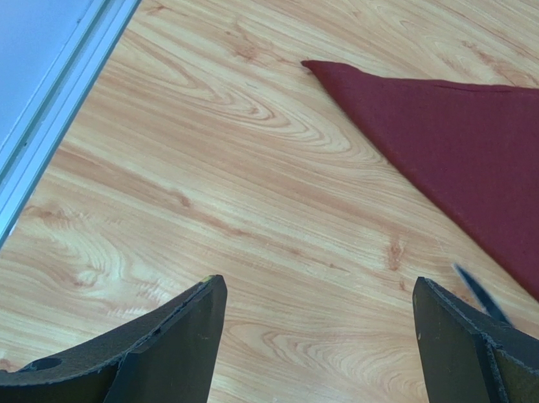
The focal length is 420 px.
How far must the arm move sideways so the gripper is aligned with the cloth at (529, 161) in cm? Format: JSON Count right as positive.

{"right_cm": 24.7}

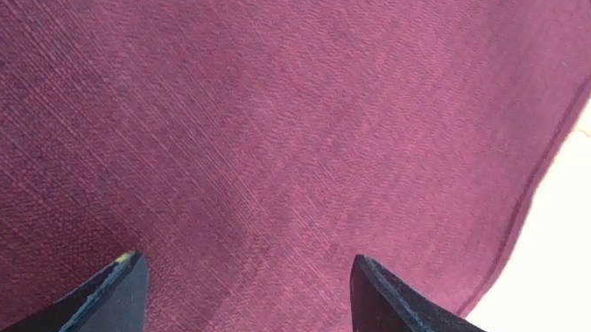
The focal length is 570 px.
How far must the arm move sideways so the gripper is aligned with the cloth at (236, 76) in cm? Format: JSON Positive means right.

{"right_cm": -0.4}

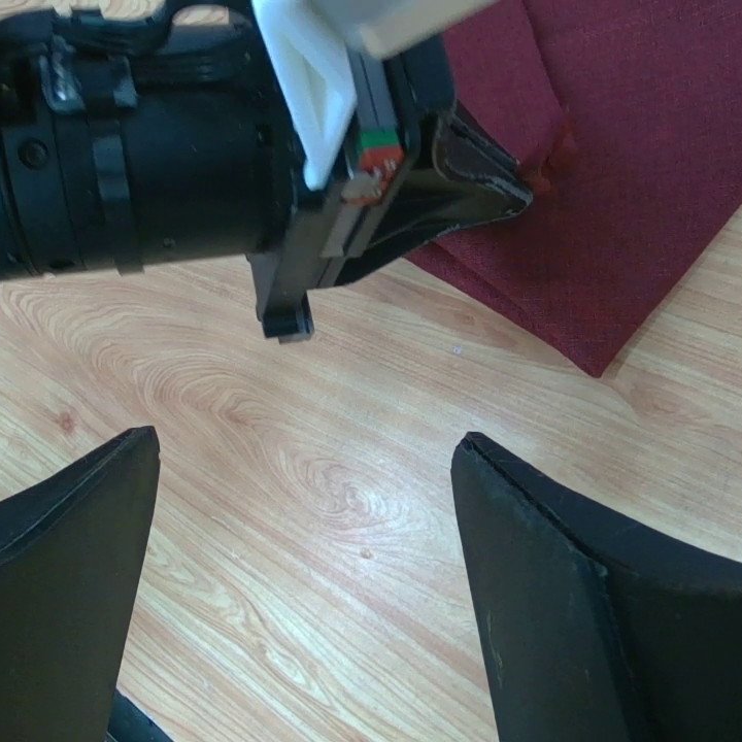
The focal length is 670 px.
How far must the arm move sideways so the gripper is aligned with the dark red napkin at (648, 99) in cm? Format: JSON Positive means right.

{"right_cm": 14.5}

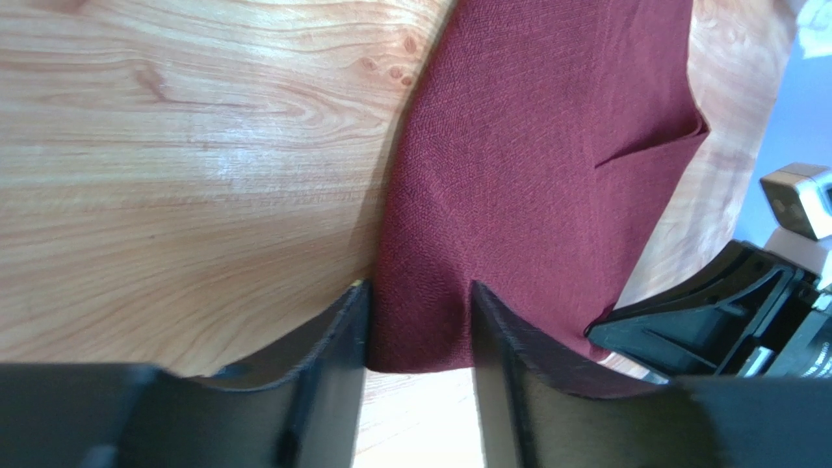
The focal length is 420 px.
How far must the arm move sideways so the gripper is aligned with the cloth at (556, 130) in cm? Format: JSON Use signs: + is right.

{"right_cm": 6.6}

